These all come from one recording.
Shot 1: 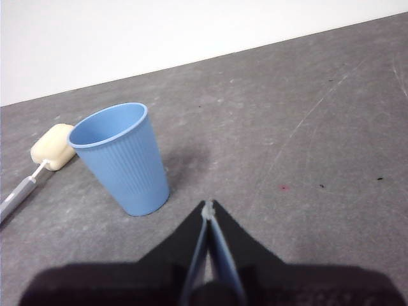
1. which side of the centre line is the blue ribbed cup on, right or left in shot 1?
Left
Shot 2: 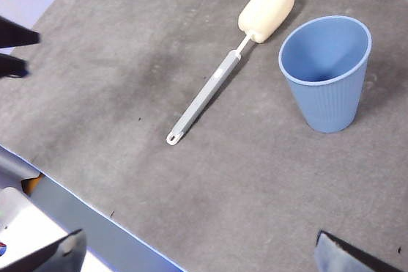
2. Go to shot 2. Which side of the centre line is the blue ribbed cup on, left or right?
Right
